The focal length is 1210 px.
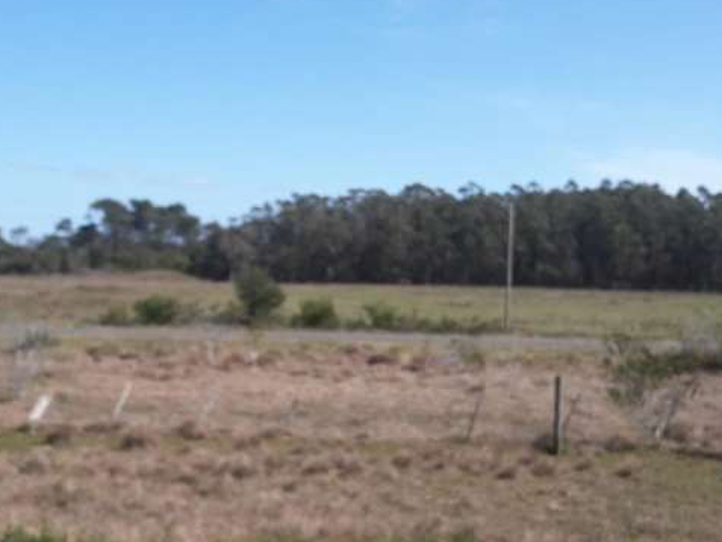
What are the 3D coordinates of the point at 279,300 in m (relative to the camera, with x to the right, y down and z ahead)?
(-3.42, 1.24, 50.59)

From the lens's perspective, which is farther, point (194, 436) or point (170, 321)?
point (170, 321)

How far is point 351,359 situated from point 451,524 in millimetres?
23596

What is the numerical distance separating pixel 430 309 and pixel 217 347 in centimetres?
3252

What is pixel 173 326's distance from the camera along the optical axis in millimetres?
51935

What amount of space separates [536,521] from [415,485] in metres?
2.62

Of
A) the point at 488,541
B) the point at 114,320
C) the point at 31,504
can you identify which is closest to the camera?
the point at 488,541

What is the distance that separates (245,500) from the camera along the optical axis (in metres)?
14.2

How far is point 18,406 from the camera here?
75.8 feet

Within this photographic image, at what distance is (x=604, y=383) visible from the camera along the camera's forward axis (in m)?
29.2

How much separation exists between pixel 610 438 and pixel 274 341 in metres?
23.2

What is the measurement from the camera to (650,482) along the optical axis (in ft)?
55.9

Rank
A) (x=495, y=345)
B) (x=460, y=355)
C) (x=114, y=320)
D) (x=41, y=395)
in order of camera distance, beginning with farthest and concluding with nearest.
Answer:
(x=114, y=320) > (x=495, y=345) > (x=460, y=355) > (x=41, y=395)

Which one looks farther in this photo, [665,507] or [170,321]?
[170,321]

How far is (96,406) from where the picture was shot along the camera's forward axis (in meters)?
23.6

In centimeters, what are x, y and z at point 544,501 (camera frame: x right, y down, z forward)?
(232, 293, 1536)

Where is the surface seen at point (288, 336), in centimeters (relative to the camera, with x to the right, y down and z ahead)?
(-271, 246, 4509)

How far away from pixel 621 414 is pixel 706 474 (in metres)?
5.42

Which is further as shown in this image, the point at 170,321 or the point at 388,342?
the point at 170,321

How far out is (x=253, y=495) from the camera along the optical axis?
14.6m

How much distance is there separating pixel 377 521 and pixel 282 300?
38819 millimetres

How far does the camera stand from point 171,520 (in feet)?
41.3

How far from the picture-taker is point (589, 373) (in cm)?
3307
